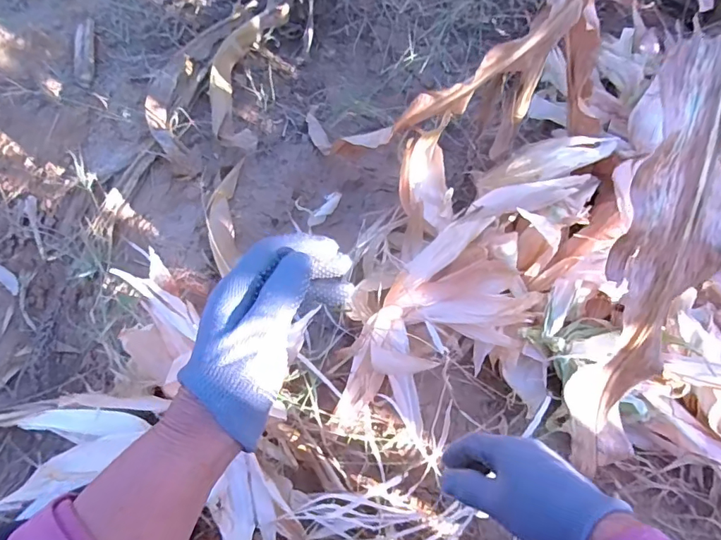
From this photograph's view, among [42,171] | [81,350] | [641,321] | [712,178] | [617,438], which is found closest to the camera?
[712,178]

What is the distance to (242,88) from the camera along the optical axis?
1003mm

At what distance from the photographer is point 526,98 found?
613mm

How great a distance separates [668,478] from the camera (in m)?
0.679

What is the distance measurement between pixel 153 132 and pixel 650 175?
812mm

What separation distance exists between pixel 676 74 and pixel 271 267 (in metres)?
0.278

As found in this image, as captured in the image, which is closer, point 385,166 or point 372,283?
point 372,283

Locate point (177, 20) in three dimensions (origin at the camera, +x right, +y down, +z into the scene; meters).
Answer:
(-0.404, -0.550, 1.075)

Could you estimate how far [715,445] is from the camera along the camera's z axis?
24.40 inches

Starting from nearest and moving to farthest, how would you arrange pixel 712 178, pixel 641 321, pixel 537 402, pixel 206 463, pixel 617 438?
pixel 206 463 → pixel 712 178 → pixel 641 321 → pixel 617 438 → pixel 537 402

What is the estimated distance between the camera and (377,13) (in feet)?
3.354

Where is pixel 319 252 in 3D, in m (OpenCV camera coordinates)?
(-0.027, -0.011, 0.319)

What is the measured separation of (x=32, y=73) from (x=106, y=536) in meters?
1.134

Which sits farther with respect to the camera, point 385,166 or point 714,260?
point 385,166

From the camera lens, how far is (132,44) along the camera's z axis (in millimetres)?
1068

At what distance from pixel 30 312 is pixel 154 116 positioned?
1.369 ft

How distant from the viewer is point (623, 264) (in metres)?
0.374

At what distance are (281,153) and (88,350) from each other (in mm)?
487

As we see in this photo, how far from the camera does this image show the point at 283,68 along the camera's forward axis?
3.497 ft

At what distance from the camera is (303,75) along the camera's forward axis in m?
1.063

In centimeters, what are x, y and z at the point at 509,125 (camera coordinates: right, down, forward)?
(20.5, -19.8, 66.8)

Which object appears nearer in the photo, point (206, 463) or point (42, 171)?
point (206, 463)

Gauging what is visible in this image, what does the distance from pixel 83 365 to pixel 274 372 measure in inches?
26.68
